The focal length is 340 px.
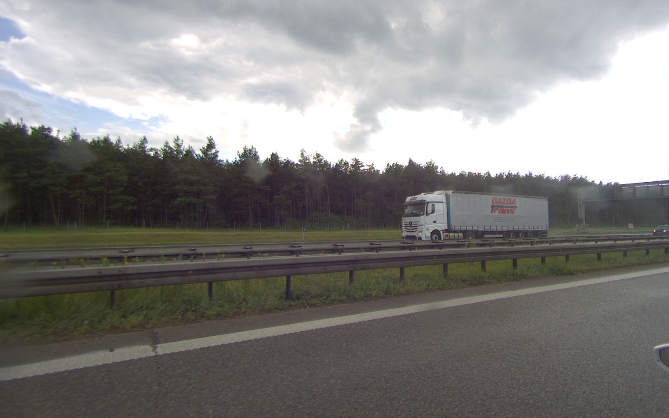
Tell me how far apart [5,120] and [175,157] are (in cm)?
1747

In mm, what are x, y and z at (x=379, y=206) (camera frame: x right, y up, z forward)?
(8816, 976, 70738)

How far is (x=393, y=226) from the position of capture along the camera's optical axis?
193 ft

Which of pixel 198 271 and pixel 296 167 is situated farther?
pixel 296 167

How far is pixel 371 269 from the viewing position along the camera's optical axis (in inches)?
331

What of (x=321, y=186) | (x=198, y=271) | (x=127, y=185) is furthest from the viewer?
(x=321, y=186)

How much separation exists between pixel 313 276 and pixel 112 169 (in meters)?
43.2

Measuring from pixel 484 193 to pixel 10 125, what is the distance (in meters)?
50.9

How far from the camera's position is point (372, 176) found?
6045cm

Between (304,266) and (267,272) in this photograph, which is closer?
(267,272)

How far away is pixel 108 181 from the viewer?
42.8 meters

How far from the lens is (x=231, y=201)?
59.1 metres

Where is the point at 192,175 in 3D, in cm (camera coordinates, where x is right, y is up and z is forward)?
(-1934, 465, 4587)

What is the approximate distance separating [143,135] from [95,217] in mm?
13445

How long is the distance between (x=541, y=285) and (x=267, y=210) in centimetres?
5338

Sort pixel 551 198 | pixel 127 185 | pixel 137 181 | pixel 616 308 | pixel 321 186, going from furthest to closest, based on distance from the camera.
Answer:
pixel 321 186 → pixel 127 185 → pixel 137 181 → pixel 551 198 → pixel 616 308

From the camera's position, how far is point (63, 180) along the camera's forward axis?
39.7 metres

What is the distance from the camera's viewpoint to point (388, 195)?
2685 inches

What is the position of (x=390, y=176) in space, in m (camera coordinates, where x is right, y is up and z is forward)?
(9.45, 5.98, 60.91)

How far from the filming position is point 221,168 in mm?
54364

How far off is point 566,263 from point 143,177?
50.5 m

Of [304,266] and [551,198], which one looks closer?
[304,266]

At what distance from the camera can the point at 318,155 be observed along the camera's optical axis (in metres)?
53.6
